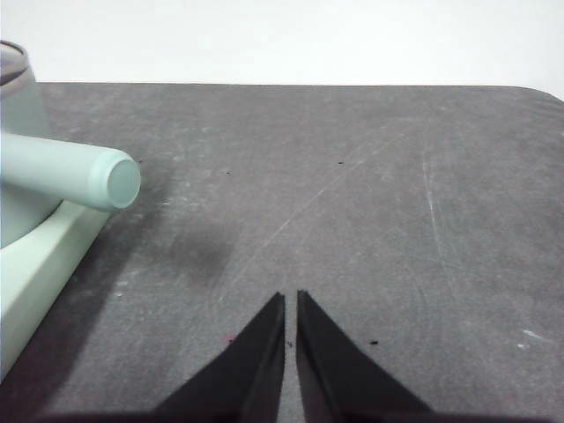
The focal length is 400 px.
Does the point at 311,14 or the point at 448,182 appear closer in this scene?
the point at 448,182

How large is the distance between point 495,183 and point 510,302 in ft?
0.577

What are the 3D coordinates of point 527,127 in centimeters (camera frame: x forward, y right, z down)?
(54.8, 32.7, -11.4)

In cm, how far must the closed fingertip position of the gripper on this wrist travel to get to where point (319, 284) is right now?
17.3

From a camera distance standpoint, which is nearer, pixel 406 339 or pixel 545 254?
pixel 406 339

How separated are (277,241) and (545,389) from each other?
8.06 inches

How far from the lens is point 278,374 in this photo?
0.103m

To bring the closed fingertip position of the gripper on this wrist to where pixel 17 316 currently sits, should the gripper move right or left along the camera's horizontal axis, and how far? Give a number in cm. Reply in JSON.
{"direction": "left", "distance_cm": 14.1}

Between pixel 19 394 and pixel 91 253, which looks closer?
pixel 19 394

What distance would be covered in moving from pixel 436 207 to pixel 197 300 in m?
0.238

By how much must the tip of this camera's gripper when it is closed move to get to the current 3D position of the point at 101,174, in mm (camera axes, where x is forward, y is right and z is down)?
(62, -88, -46)

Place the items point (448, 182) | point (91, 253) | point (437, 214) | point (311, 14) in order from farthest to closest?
point (311, 14) > point (448, 182) > point (437, 214) > point (91, 253)

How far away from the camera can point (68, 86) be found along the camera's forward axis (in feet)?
2.172

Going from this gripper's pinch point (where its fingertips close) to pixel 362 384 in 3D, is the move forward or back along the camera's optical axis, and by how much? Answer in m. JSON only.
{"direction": "back", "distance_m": 0.050}

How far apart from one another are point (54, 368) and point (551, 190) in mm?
456

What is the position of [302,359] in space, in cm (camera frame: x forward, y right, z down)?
(10.6, 0.4, 4.0)

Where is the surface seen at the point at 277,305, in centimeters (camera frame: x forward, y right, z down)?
(11.1, -0.3, 2.7)

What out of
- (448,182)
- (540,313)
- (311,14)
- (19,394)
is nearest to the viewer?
(19,394)

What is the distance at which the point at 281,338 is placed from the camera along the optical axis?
103 mm

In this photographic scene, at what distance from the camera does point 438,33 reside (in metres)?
0.634

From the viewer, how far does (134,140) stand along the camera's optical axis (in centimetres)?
49.2

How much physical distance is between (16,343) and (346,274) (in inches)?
8.26

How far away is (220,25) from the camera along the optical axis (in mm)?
639

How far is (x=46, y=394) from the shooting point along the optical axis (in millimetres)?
218

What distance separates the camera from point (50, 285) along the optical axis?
0.773ft

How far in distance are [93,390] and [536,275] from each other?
0.313 meters

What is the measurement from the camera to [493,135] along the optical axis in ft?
1.712
